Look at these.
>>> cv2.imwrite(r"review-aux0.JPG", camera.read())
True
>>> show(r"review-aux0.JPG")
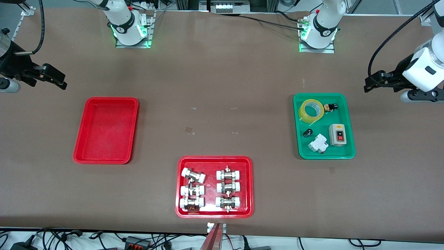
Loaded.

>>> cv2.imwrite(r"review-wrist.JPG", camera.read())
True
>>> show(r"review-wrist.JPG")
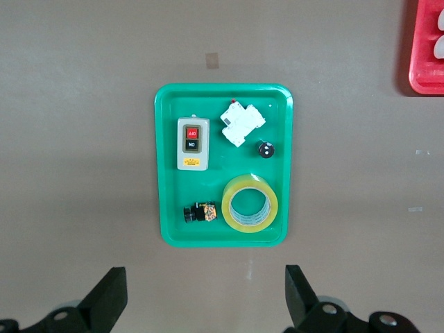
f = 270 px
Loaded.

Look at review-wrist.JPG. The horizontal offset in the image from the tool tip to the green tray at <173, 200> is ten centimetres to the left.
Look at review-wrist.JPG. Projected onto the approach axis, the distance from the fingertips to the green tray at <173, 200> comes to forty centimetres.
